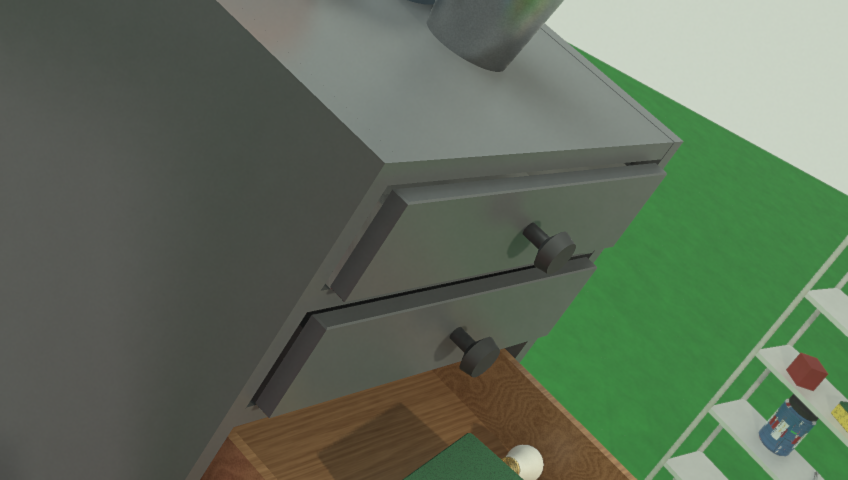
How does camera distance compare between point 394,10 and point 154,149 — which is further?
point 394,10

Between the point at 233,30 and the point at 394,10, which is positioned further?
the point at 394,10

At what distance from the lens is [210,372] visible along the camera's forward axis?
0.747 metres

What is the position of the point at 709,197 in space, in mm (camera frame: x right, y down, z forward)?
(1036, -154, 5088)

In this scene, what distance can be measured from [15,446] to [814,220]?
5064 mm

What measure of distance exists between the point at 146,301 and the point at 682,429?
2.860m

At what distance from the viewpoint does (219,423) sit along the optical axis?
0.747m

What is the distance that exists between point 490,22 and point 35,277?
12.14 inches

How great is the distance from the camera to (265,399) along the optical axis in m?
0.757

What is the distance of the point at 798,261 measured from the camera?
5045 millimetres

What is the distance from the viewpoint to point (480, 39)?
0.850 metres

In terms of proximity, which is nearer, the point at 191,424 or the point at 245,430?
the point at 191,424

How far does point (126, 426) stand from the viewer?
786 millimetres

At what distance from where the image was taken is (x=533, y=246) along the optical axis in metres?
0.864

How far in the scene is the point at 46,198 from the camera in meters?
0.806

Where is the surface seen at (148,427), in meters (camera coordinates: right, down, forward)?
(-0.153, 0.104, 0.777)

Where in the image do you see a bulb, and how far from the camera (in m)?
[525, 461], 0.983 m

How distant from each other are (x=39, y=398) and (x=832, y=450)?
3365 mm
